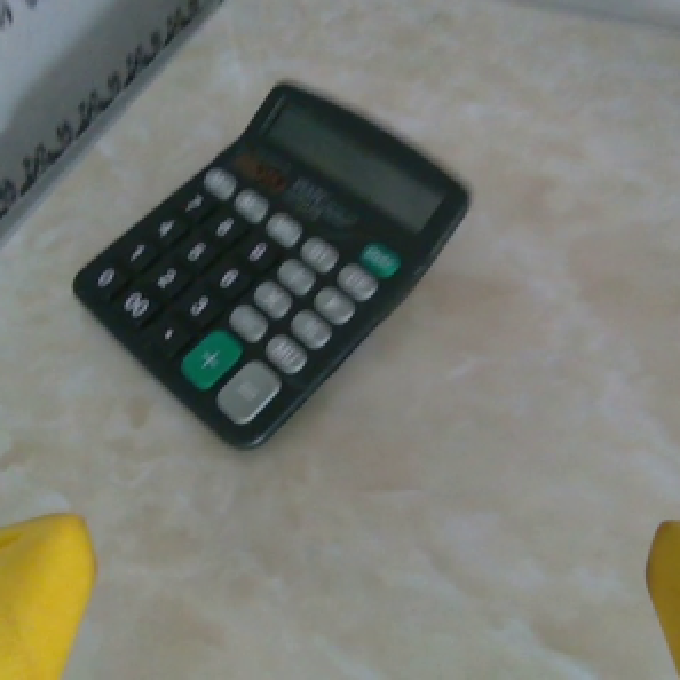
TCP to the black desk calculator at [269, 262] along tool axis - 16.0 cm.
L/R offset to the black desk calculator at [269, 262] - 4.3 cm to the left.
